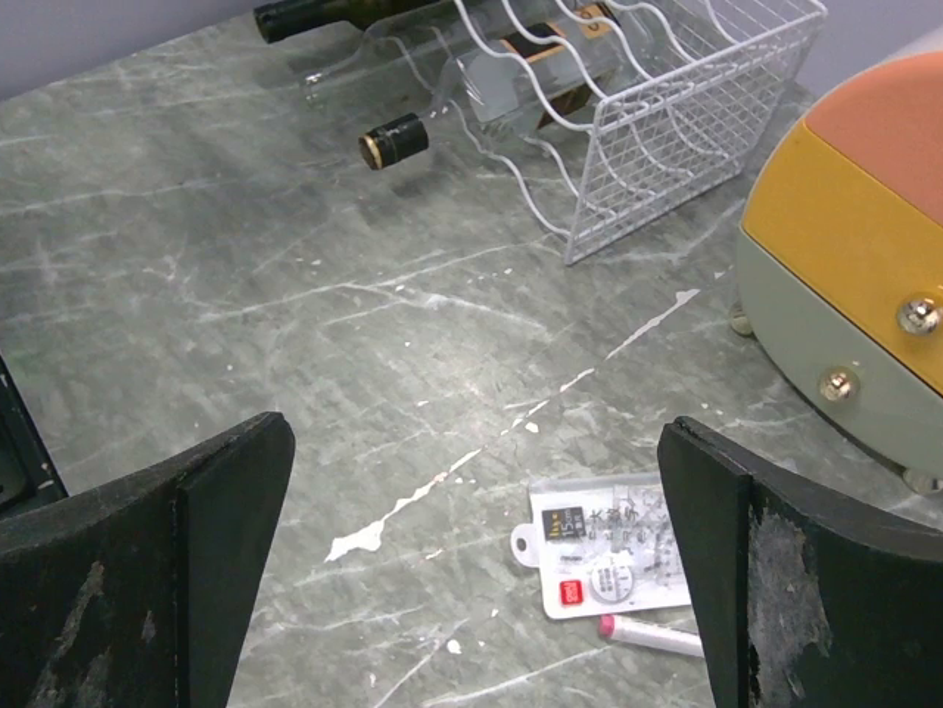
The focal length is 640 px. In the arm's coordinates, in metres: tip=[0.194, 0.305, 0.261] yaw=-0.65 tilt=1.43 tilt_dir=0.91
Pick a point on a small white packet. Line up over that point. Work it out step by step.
Small white packet: at (594, 539)
Where the gripper would land: (461, 617)
Error right in the image ≈ 0.080 m
Error up in the image ≈ 0.044 m
Image right, in the arm's axes = (cos(yaw), sin(yaw)) = (cos(-0.65), sin(-0.65)) = (0.796, -0.605)
Image up, in the arm's axes = (-sin(yaw), cos(yaw)) = (0.605, 0.796)
Move = error right * image right + error up * image up = 0.080 * (0.796, -0.605) + 0.044 * (0.605, 0.796) = (0.090, -0.013) m
Goal = tip + move = (0.194, 0.305) + (0.090, -0.013) = (0.284, 0.292) m
Length of the move = sqrt(0.090^2 + (-0.013)^2) = 0.091 m
Lined up to begin with (within 0.02 m)? 0.091 >= 0.02, so no
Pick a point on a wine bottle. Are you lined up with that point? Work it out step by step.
Wine bottle: at (485, 102)
Where the gripper would land: (461, 617)
Error right in the image ≈ 0.008 m
Error up in the image ≈ 0.389 m
Image right, in the arm's axes = (cos(yaw), sin(yaw)) = (cos(-0.65), sin(-0.65)) = (0.796, -0.605)
Image up, in the arm's axes = (-sin(yaw), cos(yaw)) = (0.605, 0.796)
Move = error right * image right + error up * image up = 0.008 * (0.796, -0.605) + 0.389 * (0.605, 0.796) = (0.242, 0.305) m
Goal = tip + move = (0.194, 0.305) + (0.242, 0.305) = (0.436, 0.610) m
Length of the move = sqrt(0.242^2 + 0.305^2) = 0.389 m
Lined up (within 0.02 m)? 0.389 >= 0.02, so no
